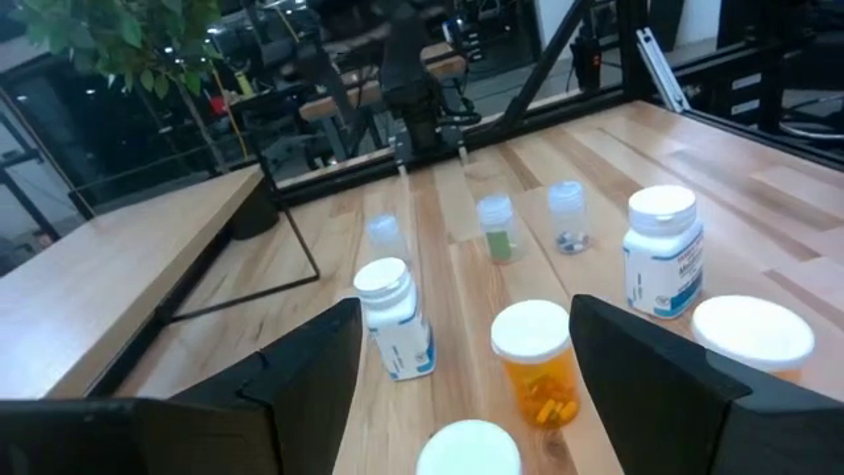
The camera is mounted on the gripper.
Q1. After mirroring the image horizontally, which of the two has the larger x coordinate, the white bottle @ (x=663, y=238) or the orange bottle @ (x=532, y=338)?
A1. the orange bottle

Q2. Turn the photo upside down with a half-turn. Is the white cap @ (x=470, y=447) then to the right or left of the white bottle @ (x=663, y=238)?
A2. right

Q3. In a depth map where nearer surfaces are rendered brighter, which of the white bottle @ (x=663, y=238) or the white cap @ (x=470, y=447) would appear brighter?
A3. the white cap

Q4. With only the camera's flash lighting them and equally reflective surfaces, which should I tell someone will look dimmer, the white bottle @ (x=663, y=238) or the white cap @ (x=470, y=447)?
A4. the white bottle

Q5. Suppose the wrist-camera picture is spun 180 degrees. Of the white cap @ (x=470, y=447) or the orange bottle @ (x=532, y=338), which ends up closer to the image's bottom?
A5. the orange bottle

